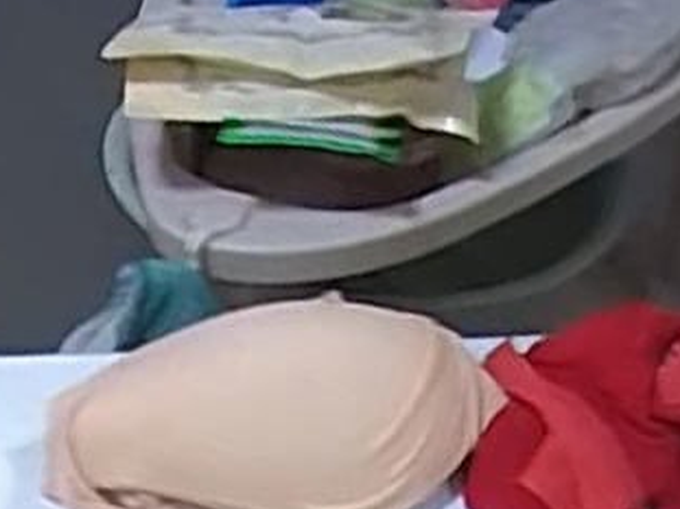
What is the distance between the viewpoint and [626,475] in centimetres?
50.9

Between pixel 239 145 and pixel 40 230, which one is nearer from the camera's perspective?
pixel 239 145

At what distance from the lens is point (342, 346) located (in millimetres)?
528

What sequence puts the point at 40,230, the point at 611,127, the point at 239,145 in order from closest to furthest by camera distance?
the point at 239,145 < the point at 611,127 < the point at 40,230

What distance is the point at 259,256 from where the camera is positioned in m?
0.663

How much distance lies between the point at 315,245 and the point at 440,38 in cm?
11.1

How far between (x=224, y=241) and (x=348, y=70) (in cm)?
9.7

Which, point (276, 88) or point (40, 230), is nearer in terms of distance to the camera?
point (276, 88)

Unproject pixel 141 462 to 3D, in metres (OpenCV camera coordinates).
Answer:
(-0.068, 0.071, 0.489)

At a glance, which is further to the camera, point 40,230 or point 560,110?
point 40,230

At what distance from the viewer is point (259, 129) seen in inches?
26.25

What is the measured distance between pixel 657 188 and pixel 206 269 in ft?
1.389

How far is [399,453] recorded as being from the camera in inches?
20.22

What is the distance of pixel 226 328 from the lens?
0.538 metres

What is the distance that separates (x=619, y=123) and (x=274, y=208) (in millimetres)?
188

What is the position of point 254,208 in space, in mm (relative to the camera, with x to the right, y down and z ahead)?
(-40, -21, 682)

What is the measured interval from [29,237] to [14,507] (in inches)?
47.36

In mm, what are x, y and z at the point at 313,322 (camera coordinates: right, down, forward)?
(-10, 25, 541)

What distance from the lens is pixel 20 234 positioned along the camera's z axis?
170.2 centimetres

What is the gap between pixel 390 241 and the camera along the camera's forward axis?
0.681 m

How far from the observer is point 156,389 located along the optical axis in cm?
50.6

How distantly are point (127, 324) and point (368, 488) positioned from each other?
0.579ft

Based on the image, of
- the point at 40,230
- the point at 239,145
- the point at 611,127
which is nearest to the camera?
the point at 239,145
